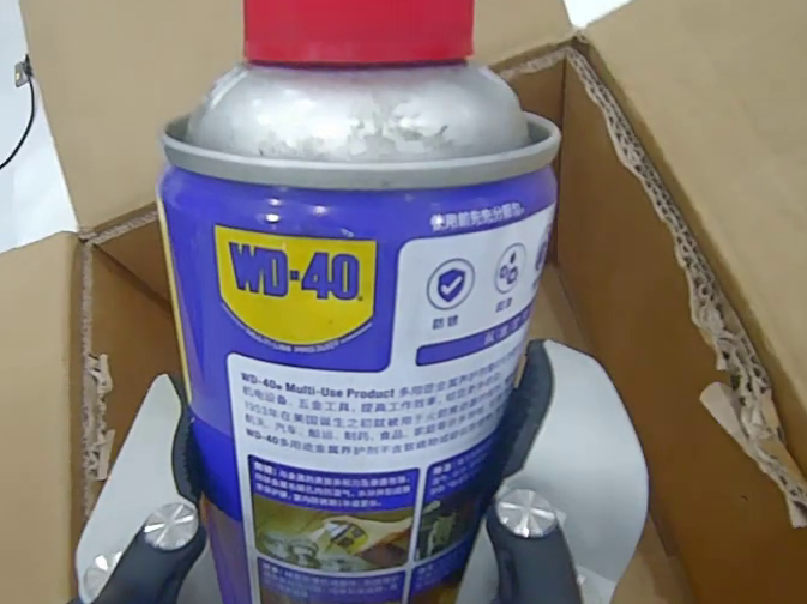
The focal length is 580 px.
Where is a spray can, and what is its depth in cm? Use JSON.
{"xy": [360, 192], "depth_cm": 7.2}
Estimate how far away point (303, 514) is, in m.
0.099
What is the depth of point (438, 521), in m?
0.103
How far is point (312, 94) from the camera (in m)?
0.076
